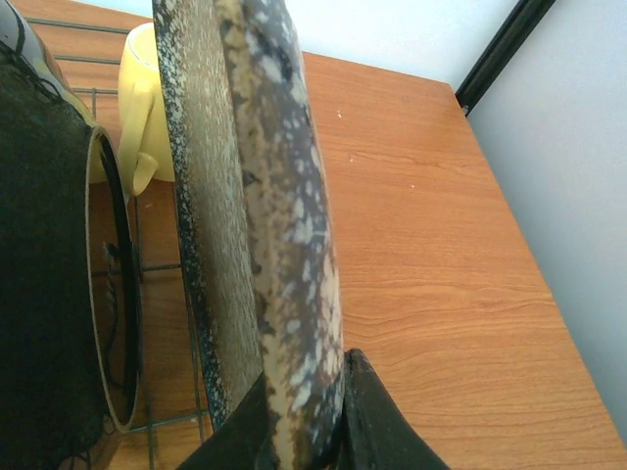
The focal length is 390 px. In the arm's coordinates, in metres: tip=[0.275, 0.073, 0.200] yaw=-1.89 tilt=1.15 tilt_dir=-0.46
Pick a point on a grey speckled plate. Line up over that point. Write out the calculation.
Grey speckled plate: at (258, 252)
Where the gripper would land: (233, 456)
Error right in the image ≈ -0.023 m, ignoring height (the point only appears right of the landing spot because of the viewpoint)
Error up in the image ≈ -0.002 m
Image right, in the arm's axes = (cos(yaw), sin(yaw)) = (cos(-1.89), sin(-1.89)) = (-0.314, -0.949)
Image up, in the arm's axes = (-sin(yaw), cos(yaw)) = (0.949, -0.314)
Move = error right × image right + error up × image up = -0.023 × (-0.314, -0.949) + (-0.002) × (0.949, -0.314) = (0.005, 0.022) m
New position = tip + move = (0.275, 0.073) + (0.005, 0.022) = (0.280, 0.095) m
Distance to move = √(0.005² + 0.022²) = 0.023 m
Lined up before moving (within 0.02 m)? 0.023 ≥ 0.02, so no
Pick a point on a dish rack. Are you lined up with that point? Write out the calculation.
Dish rack: at (149, 421)
Where the gripper would land: (233, 456)
Error right in the image ≈ -0.056 m
Error up in the image ≈ 0.017 m
Image right, in the arm's axes = (cos(yaw), sin(yaw)) = (cos(-1.89), sin(-1.89)) = (-0.314, -0.949)
Image up, in the arm's axes = (-sin(yaw), cos(yaw)) = (0.949, -0.314)
Move = error right × image right + error up × image up = -0.056 × (-0.314, -0.949) + 0.017 × (0.949, -0.314) = (0.034, 0.048) m
New position = tip + move = (0.275, 0.073) + (0.034, 0.048) = (0.309, 0.121) m
Distance to move = √(0.034² + 0.048²) = 0.059 m
Lined up (within 0.02 m)? 0.059 ≥ 0.02, so no
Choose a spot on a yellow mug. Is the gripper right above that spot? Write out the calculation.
Yellow mug: at (144, 154)
Where the gripper would land: (233, 456)
Error right in the image ≈ -0.099 m
Error up in the image ≈ 0.193 m
Image right, in the arm's axes = (cos(yaw), sin(yaw)) = (cos(-1.89), sin(-1.89)) = (-0.314, -0.949)
Image up, in the arm's axes = (-sin(yaw), cos(yaw)) = (0.949, -0.314)
Move = error right × image right + error up × image up = -0.099 × (-0.314, -0.949) + 0.193 × (0.949, -0.314) = (0.214, 0.033) m
New position = tip + move = (0.275, 0.073) + (0.214, 0.033) = (0.489, 0.106) m
Distance to move = √(0.214² + 0.033²) = 0.217 m
Lined up (within 0.02 m)? 0.217 ≥ 0.02, so no
